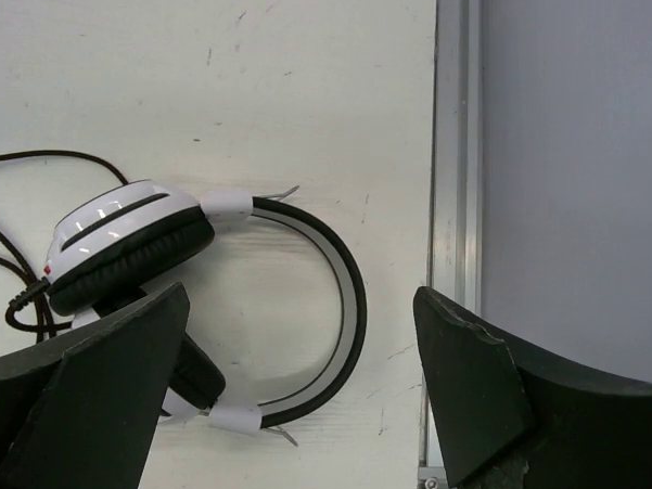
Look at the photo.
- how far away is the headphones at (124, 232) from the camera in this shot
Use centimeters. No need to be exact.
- 23 cm.
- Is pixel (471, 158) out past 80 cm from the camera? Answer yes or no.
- No.
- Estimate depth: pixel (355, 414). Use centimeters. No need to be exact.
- Roughly 33 cm.
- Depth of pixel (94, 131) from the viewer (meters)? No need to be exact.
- Roughly 0.32 m.
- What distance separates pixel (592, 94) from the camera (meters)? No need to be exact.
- Roughly 0.28 m.
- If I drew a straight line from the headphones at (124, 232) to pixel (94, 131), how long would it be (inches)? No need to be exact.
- approx 6 in
